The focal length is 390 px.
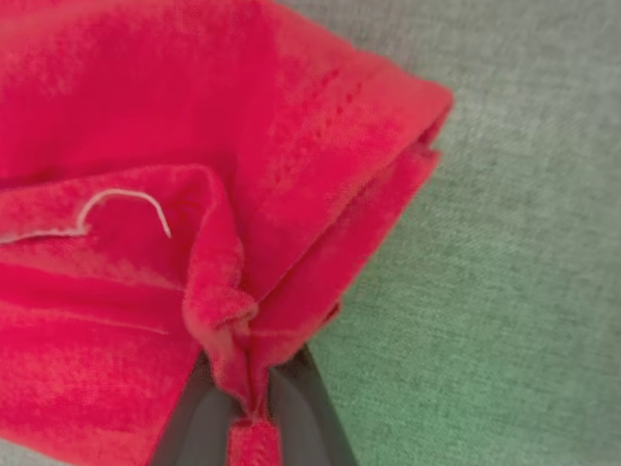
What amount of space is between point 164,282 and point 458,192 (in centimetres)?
6.7

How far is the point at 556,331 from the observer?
0.305ft

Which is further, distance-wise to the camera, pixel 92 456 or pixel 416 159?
pixel 92 456

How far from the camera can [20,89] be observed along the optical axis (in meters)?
0.073

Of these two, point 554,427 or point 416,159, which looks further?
point 554,427

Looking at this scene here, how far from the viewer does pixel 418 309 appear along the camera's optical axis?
93 millimetres

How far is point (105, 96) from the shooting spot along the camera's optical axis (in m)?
0.076

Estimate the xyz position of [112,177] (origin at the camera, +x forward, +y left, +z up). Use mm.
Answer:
(77, 42, 12)

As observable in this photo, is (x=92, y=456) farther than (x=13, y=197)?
Yes

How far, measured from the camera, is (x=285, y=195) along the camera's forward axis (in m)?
0.077

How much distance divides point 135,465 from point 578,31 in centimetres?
14.4

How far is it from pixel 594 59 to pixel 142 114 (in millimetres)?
92

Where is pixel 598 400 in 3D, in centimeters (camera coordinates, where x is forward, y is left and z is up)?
(9.6, -6.5, -3.8)

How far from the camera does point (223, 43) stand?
0.074 meters

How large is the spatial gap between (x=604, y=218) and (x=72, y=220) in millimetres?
113

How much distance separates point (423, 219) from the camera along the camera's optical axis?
0.293ft

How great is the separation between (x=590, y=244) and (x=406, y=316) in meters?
0.040

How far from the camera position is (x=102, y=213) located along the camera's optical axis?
8.0 cm

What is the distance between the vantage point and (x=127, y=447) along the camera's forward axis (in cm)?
9.7

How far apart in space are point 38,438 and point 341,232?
0.102m

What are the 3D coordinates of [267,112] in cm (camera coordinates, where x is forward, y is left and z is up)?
(7.6, 0.8, 2.3)
